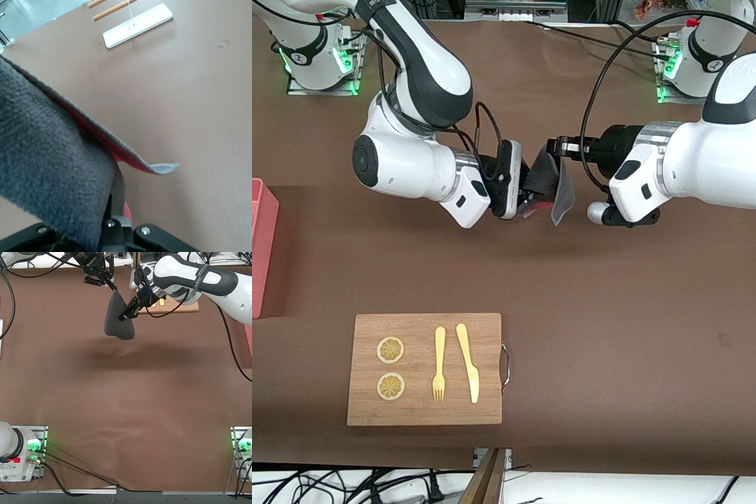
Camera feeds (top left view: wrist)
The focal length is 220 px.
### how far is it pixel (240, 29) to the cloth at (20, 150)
65.0 centimeters

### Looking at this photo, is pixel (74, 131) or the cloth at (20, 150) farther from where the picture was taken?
Pixel (74, 131)

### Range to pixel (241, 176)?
36.8 centimeters

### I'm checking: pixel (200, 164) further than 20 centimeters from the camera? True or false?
True

